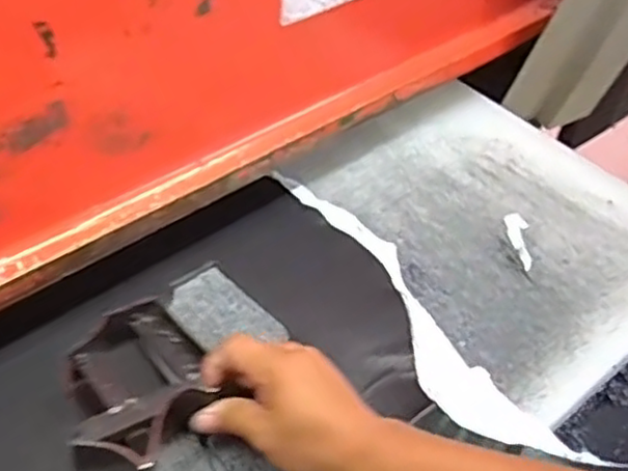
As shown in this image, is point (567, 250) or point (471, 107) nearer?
point (567, 250)

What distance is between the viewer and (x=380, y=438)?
17.24 inches

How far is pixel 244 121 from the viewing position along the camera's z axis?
0.623 meters

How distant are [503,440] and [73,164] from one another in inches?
14.58

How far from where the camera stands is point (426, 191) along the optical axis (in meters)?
0.731

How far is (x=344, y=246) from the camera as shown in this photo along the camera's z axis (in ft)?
2.191

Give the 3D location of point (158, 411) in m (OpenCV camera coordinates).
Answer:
(-0.100, 0.113, 0.466)

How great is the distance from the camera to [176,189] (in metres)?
0.590

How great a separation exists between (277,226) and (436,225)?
15.0 centimetres

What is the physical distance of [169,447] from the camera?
498 mm

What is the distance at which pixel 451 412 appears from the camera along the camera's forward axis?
541 millimetres

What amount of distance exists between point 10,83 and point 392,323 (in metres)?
0.341

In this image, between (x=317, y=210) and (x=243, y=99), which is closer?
(x=243, y=99)

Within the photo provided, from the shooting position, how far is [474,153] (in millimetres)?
783

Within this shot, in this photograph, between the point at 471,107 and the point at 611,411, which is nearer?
the point at 611,411

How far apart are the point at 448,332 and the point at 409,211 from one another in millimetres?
147

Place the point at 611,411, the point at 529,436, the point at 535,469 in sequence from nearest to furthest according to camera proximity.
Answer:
the point at 535,469 → the point at 529,436 → the point at 611,411

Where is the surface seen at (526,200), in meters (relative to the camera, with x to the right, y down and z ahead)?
(0.211, -0.034, 0.734)

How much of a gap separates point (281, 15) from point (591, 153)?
5.418ft

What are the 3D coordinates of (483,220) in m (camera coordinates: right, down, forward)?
(0.163, -0.014, 0.710)

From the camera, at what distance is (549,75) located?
33.62 inches

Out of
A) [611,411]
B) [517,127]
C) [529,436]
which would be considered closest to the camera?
[529,436]

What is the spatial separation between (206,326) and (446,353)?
0.631 ft
